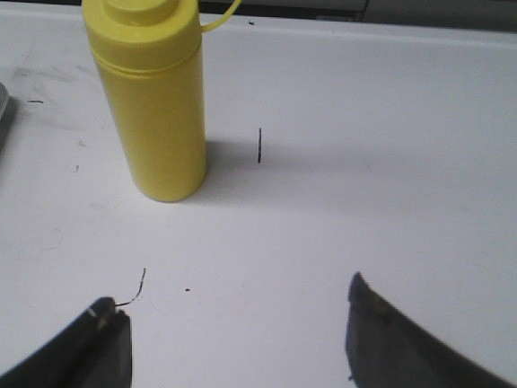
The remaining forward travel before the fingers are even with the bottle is 13.7 centimetres.
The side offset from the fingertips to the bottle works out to 4.5 centimetres left.
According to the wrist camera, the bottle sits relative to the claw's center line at 7.0 centimetres up.
